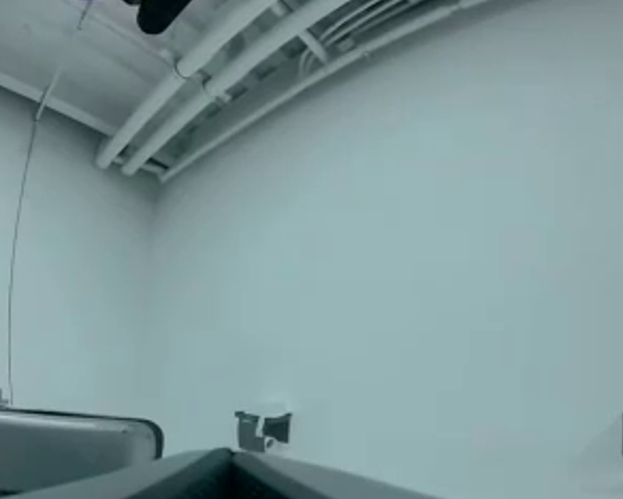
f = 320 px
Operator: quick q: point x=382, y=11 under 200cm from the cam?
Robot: yes
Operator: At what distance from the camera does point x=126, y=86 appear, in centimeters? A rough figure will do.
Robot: It's roughly 167cm from the lens.
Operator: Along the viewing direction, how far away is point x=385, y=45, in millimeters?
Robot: Estimated at 1338mm.
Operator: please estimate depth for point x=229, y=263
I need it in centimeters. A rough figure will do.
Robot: It's about 147cm away.
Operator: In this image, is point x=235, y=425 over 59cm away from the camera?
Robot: yes
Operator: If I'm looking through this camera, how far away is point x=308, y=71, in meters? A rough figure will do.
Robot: Approximately 1.47m.
